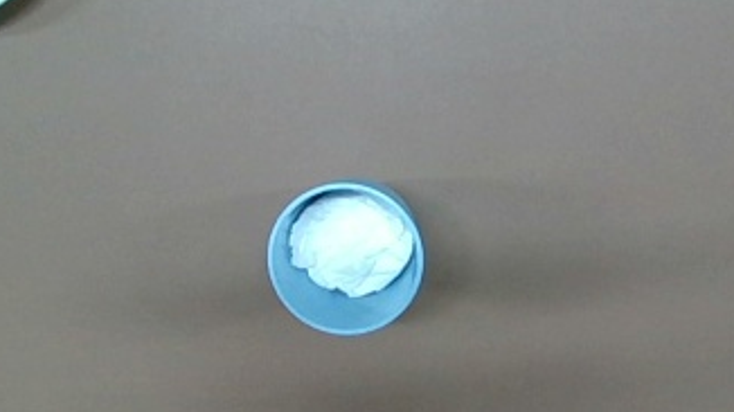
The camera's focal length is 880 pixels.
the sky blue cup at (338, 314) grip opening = 3.5 inches
